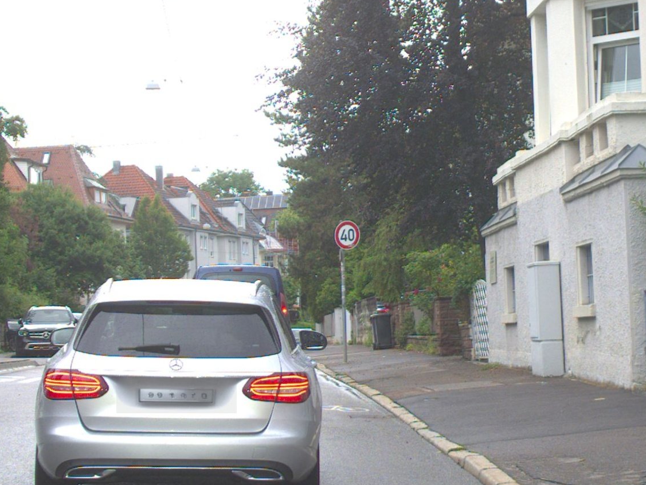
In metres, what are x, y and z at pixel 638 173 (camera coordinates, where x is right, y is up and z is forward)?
(3.29, 0.71, 20.41)

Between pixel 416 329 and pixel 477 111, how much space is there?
1508cm

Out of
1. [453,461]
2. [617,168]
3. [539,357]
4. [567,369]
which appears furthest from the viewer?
[539,357]

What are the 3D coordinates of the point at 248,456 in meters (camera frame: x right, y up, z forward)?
(-0.42, -1.21, 11.20)

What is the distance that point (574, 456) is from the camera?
14987 mm

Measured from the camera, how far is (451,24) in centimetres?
3429

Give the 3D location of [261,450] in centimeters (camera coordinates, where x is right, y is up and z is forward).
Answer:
(-35, -118, 1121)

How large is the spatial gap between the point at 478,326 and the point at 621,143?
1784cm

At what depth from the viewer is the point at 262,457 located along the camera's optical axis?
11.2 metres

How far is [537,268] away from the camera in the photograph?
28.1 metres

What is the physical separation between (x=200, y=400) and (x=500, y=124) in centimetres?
2275

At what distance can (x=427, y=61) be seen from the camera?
34001mm

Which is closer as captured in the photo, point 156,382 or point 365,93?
point 156,382

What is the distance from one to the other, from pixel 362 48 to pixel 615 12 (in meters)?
6.89

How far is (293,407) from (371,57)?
22.9 metres

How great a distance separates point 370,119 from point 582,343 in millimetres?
10489

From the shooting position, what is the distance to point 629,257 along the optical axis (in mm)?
21216

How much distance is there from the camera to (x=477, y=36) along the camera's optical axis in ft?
110

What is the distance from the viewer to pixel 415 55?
3544 cm

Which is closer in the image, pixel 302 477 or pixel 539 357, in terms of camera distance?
pixel 302 477

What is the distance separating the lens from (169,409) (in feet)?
37.0

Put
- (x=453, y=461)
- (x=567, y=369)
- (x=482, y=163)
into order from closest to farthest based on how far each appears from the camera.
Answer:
(x=453, y=461) → (x=567, y=369) → (x=482, y=163)

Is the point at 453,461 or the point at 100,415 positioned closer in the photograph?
the point at 100,415
